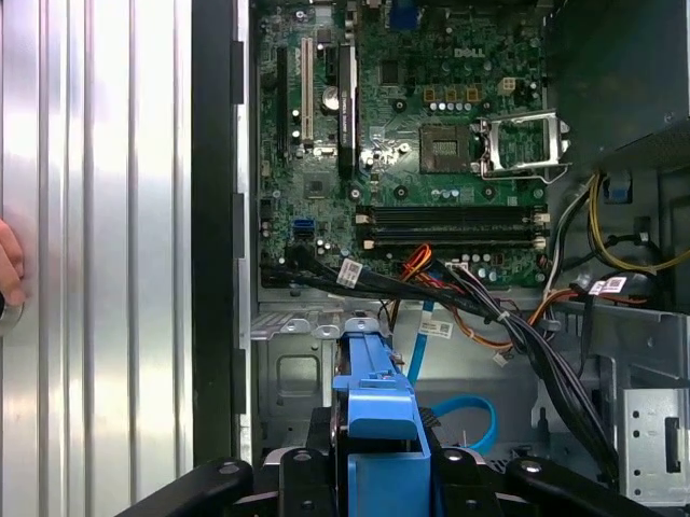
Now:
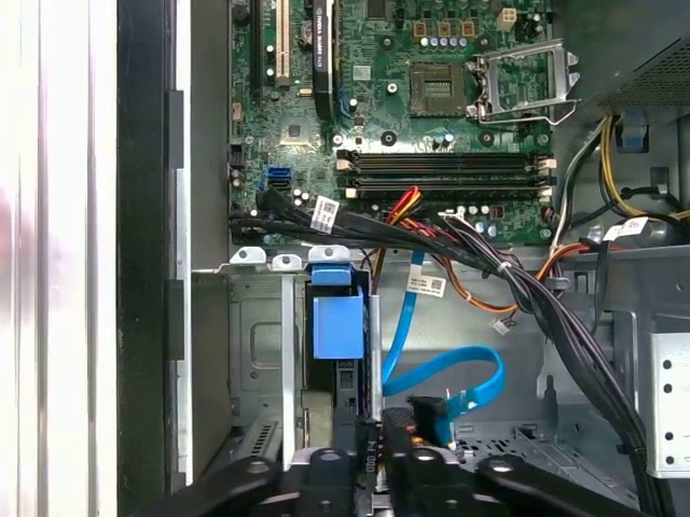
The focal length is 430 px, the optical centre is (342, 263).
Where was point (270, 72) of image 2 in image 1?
[295, 134]
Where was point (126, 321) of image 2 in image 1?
[202, 384]
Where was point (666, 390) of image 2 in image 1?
[635, 435]
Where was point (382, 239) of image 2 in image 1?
[398, 293]
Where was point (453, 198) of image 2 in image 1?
[458, 247]
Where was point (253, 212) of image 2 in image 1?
[281, 260]
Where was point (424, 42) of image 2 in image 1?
[433, 107]
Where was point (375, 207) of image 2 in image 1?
[389, 255]
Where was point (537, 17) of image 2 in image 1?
[534, 85]
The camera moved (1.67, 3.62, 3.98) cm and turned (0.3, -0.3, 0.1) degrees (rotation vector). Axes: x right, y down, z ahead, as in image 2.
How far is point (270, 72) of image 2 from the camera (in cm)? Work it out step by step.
In image 1: (295, 134)
Lens distortion: small
Corrected for the turn = (295, 134) rotated by (-0.3, 0.3, -0.1) degrees = (297, 137)
Disparity in y = 137 - 72 = 65 px
Pixels from centre = 137 - 263 = -126 px
Depth = (focal length * move down - pixels from centre * move ahead) / disparity = (430 * 3.62 - (-126) * 3.98) / 65 = (1556.6 - (-501.48)) / 65 = 2058.08 / 65 = 31.7 cm
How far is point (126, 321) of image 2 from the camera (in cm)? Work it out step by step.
In image 1: (202, 384)
Lens distortion: small
Corrected for the turn = (202, 384) rotated by (-0.3, 0.3, -0.1) degrees = (204, 386)
Disparity in x = 204 - 126 = 78 px
Pixels from centre = 204 - 342 = -138 px
Depth = (focal length * move right - pixels from centre * move ahead) / disparity = (430 * 1.67 - (-138) * 3.98) / 78 = (718.1 - (-549.24)) / 78 = 1267.34 / 78 = 16.2 cm
